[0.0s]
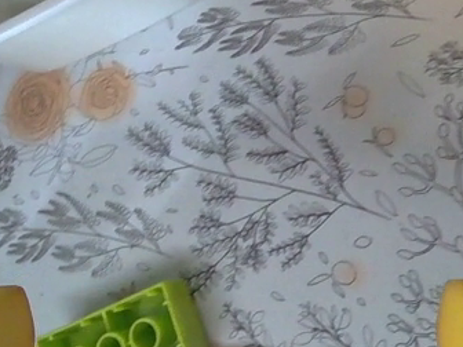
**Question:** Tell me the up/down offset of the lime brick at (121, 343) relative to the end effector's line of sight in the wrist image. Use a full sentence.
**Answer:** Relative to where the jaws point in the wrist view, the lime brick at (121, 343) is 3.9 in down.

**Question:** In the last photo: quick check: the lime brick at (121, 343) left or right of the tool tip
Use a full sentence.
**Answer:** Horizontally, the lime brick at (121, 343) is offset from the gripper to the left.

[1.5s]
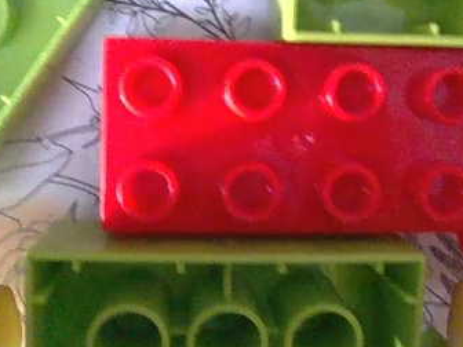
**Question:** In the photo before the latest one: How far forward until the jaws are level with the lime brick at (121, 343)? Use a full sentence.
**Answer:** Along the gripper's pointing direction, the lime brick at (121, 343) lies ahead of the fingertips by 3.1 in.

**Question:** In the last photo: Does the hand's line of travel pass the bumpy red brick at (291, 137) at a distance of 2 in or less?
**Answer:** Yes

